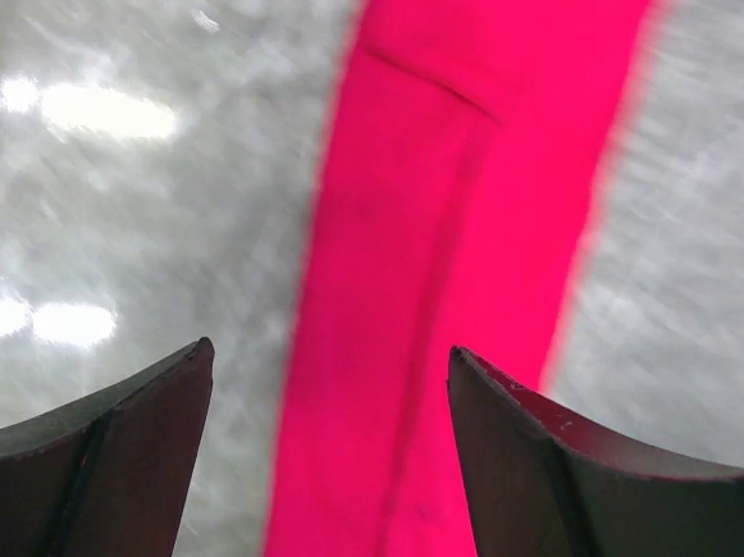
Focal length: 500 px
Distance of the red cloth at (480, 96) from the lens, in centimeters?
31.7
Does the end effector need a leftward or rightward shift to align with the red cloth?
right
